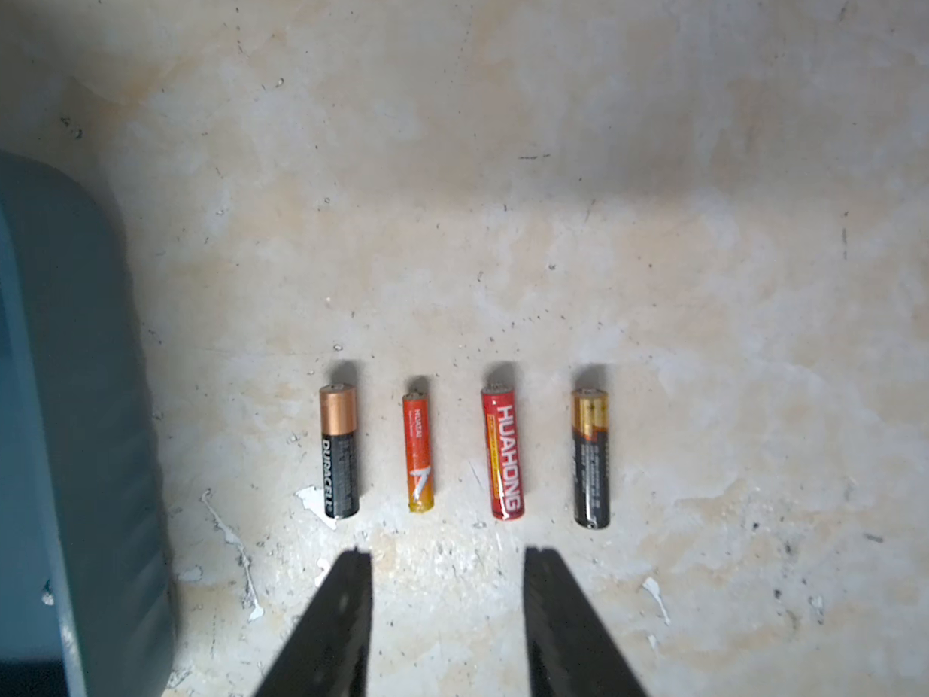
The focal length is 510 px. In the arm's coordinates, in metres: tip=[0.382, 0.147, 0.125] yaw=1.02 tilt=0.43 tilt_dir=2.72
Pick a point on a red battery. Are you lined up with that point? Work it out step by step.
Red battery: pixel (497, 397)
Going straight down, the gripper lands at: (451, 417)
Offset right in the picture: about 0.018 m
Offset up in the picture: about 0.011 m
Picture right, in the arm's axes = (cos(yaw), sin(yaw)) = (cos(1.02), sin(1.02)) = (0.523, 0.852)
Picture up, in the arm's axes = (-sin(yaw), cos(yaw)) = (-0.852, 0.523)
Move = offset right * picture right + offset up * picture up = 0.018 * (0.523, 0.852) + 0.011 * (-0.852, 0.523) = (0.000, 0.021) m
Goal = tip + move = (0.382, 0.147) + (0.000, 0.021) = (0.382, 0.168) m
Distance to move = sqrt(0.000^2 + 0.021^2) = 0.021 m
Lined up (within 0.02 m)? 0.021 >= 0.02, so no
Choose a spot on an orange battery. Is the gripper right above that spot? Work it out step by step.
Orange battery: pixel (417, 406)
Going straight down, the gripper lands at: (451, 417)
Offset right in the picture: about -0.012 m
Offset up in the picture: about 0.007 m
Picture right, in the arm's axes = (cos(yaw), sin(yaw)) = (cos(1.02), sin(1.02)) = (0.523, 0.852)
Picture up, in the arm's axes = (-sin(yaw), cos(yaw)) = (-0.852, 0.523)
Move = offset right * picture right + offset up * picture up = -0.012 * (0.523, 0.852) + 0.007 * (-0.852, 0.523) = (-0.012, -0.007) m
Goal = tip + move = (0.382, 0.147) + (-0.012, -0.007) = (0.370, 0.140) m
Distance to move = sqrt((-0.012)^2 + (-0.007)^2) = 0.014 m
Lined up (within 0.02 m)? 0.014 < 0.02, so yes
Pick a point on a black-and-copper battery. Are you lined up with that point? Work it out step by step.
Black-and-copper battery: pixel (587, 400)
Going straight down, the gripper lands at: (451, 417)
Offset right in the picture: about 0.052 m
Offset up in the picture: about 0.011 m
Picture right, in the arm's axes = (cos(yaw), sin(yaw)) = (cos(1.02), sin(1.02)) = (0.523, 0.852)
Picture up, in the arm's axes = (-sin(yaw), cos(yaw)) = (-0.852, 0.523)
Move = offset right * picture right + offset up * picture up = 0.052 * (0.523, 0.852) + 0.011 * (-0.852, 0.523) = (0.018, 0.050) m
Goal = tip + move = (0.382, 0.147) + (0.018, 0.050) = (0.400, 0.197) m
Distance to move = sqrt(0.018^2 + 0.050^2) = 0.053 m
Lined up (within 0.02 m)? 0.053 >= 0.02, so no
